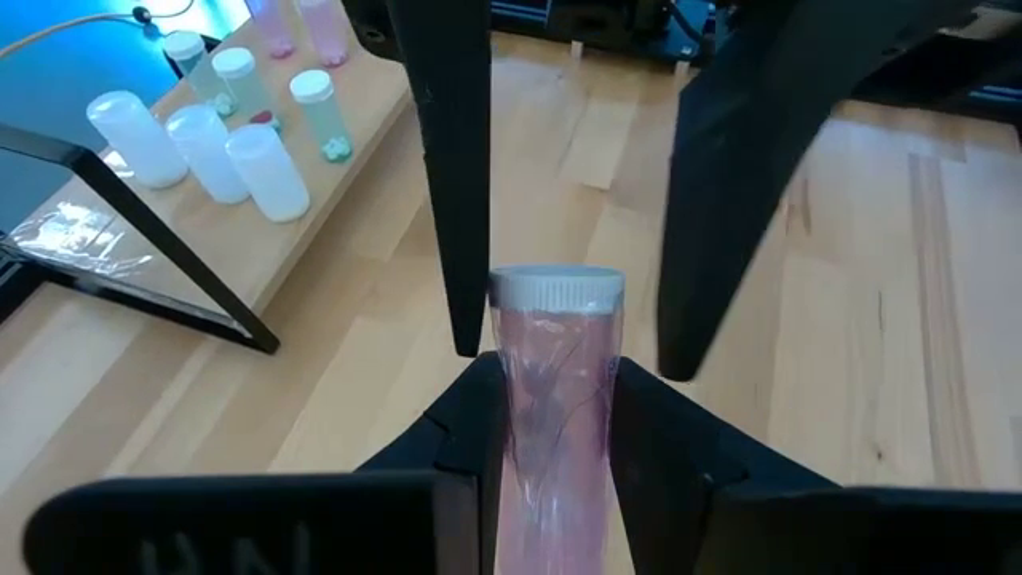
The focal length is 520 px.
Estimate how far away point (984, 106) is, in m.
0.457
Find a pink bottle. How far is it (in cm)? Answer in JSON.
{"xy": [554, 302], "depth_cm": 9.5}
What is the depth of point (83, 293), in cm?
38.2
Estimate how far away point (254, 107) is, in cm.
39.2
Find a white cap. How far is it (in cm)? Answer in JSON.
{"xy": [310, 85], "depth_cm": 34.0}
